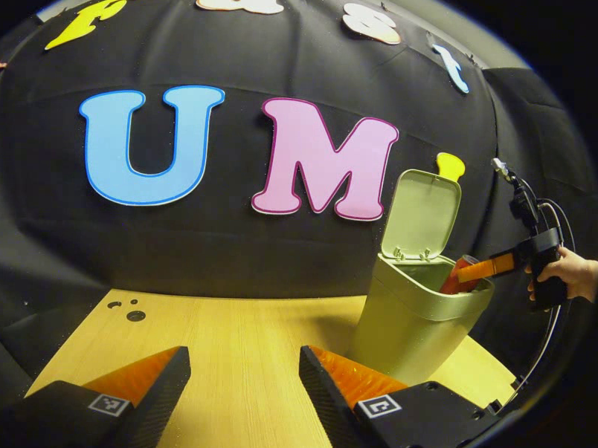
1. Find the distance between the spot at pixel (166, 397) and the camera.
Estimated at 0.074 m.
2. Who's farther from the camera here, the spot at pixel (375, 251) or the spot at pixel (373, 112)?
Probably the spot at pixel (375, 251).
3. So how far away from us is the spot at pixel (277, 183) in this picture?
About 0.502 m.
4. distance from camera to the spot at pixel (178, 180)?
The spot at pixel (178, 180) sits about 0.425 m away.
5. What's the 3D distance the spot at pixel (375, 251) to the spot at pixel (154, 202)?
That's roughly 0.571 m.
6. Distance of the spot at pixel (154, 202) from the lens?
About 0.422 m from the camera.
